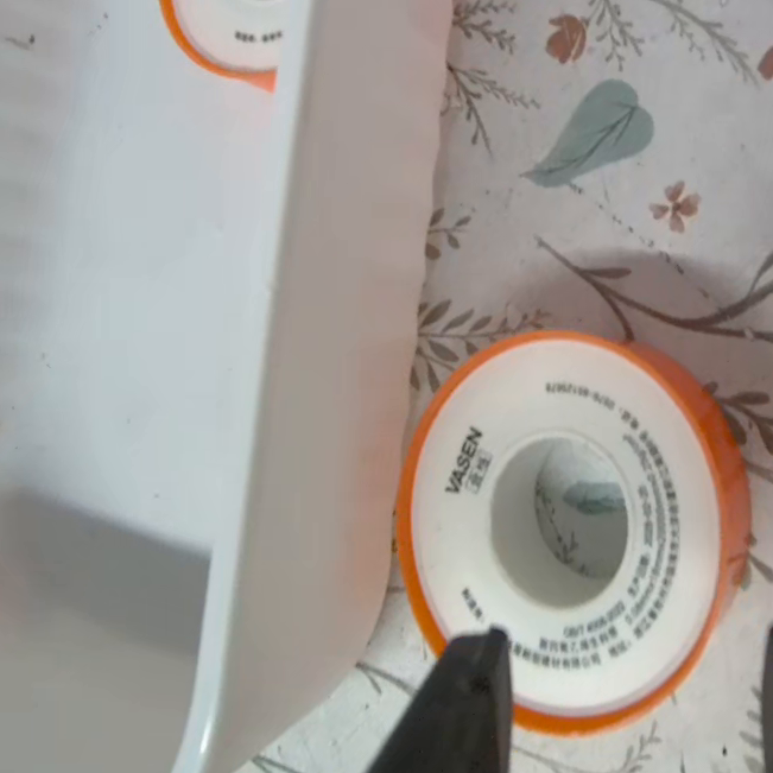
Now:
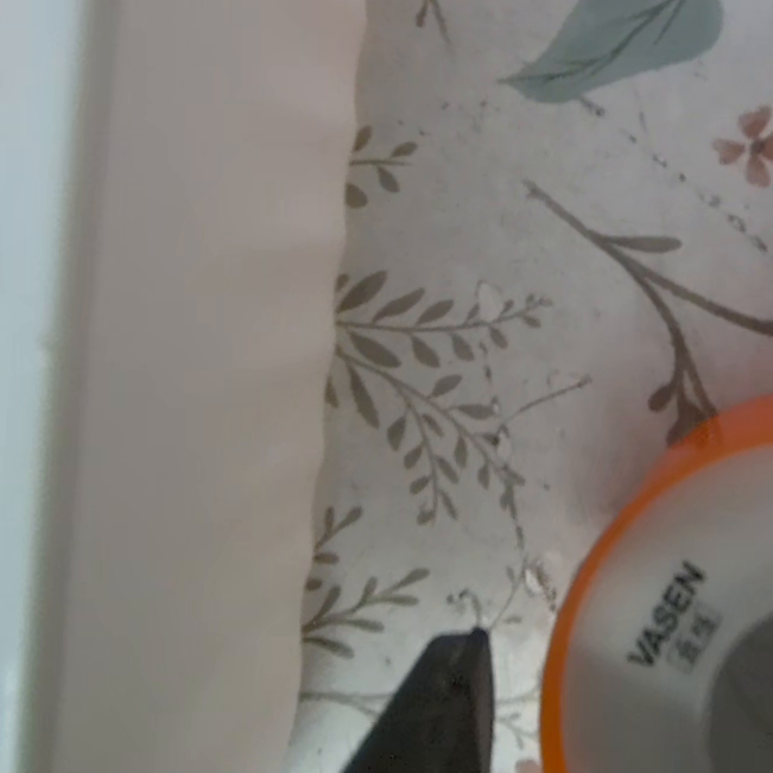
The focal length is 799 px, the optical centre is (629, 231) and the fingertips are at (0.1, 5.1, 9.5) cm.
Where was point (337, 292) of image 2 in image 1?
[420, 314]
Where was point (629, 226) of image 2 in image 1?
[599, 262]
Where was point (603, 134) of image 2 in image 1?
[583, 205]
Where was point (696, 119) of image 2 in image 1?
[639, 192]
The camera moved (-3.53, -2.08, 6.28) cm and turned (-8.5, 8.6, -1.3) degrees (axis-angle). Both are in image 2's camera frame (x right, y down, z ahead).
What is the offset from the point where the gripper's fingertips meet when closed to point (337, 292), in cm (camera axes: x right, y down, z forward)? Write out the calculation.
Match in image 1: (420, 314)
Lens distortion: small
Without the rotation = (420, 314) rotated by (8.5, -8.6, 1.3) degrees = (286, 190)
Disparity in y = 190 - 292 = -102 px
Pixels from centre = 190 - 231 = -41 px
Depth = (focal length · move down - pixels from centre · move ahead) / disparity = (799 · (-2.08) - (-41) · 6.28) / (-102) = (-1661.92 - (-257.48)) / (-102) = -1404.44 / (-102) = 13.8 cm
Right of the camera = (x - centre x) · depth / focal length = (337 - 629) · 13.8 / 799 = -5.0 cm
Down from the camera = (y - centre y) · depth / focal length = (292 - 231) · 13.8 / 799 = 1.1 cm
From the fingertips = (right, down, depth) - fingertips = (-5.0, 1.1, 13.8) - (0.1, 5.1, 9.5) = (-5.1, -4.0, 4.3) cm
Would closing now pinch that exact spot? no
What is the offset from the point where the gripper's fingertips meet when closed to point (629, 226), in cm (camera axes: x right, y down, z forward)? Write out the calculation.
Match in image 1: (599, 262)
Lens distortion: small
Without the rotation = (599, 262) rotated by (8.5, -8.6, 1.3) degrees = (477, 140)
Disparity in x = 477 - 629 = -152 px
Pixels from centre = 477 - 629 = -152 px
Depth = (focal length · move right - pixels from centre · move ahead) / disparity = (799 · (-3.53) - (-152) · 6.28) / (-152) = (-2820.47 - (-954.56)) / (-152) = -1865.91 / (-152) = 12.3 cm
Right of the camera = (x - centre x) · depth / focal length = (629 - 629) · 12.3 / 799 = 0.0 cm
Down from the camera = (y - centre y) · depth / focal length = (226 - 231) · 12.3 / 799 = -0.1 cm
From the fingertips = (right, down, depth) - fingertips = (0.0, -0.1, 12.3) - (0.1, 5.1, 9.5) = (-0.1, -5.2, 2.8) cm
Would closing now pinch that exact spot? no
